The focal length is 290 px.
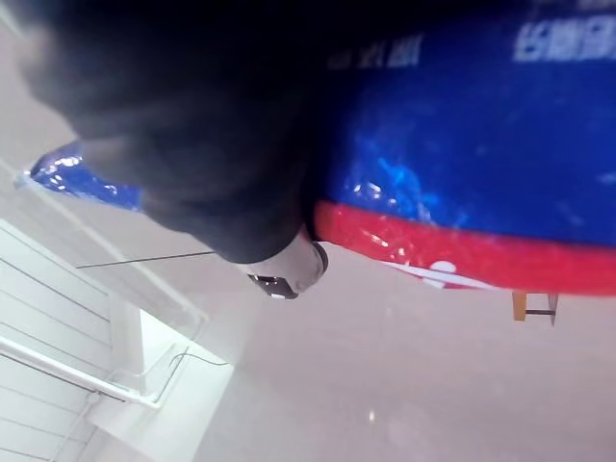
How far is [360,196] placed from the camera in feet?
0.26

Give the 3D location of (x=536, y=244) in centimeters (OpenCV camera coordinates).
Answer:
(5.1, 0.1, 6.3)

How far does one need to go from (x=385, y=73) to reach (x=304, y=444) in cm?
141.0

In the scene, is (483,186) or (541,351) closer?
(483,186)

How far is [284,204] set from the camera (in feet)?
0.26

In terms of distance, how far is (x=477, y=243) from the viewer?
0.07m

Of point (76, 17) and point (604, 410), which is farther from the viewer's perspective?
point (604, 410)

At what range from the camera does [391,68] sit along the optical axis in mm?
61

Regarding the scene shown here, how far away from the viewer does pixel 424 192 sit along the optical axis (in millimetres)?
70

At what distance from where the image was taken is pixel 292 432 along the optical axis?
123.2 cm

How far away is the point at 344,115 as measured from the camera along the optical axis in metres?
0.07

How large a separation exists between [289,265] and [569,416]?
1.11 meters

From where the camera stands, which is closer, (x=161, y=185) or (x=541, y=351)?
(x=161, y=185)

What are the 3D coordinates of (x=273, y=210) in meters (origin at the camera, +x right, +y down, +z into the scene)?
(-0.007, -0.008, 0.079)

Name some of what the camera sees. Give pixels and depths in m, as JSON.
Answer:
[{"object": "tube", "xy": [463, 144], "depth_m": 0.061}]

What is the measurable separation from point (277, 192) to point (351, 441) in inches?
52.21

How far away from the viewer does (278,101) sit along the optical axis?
0.201 ft
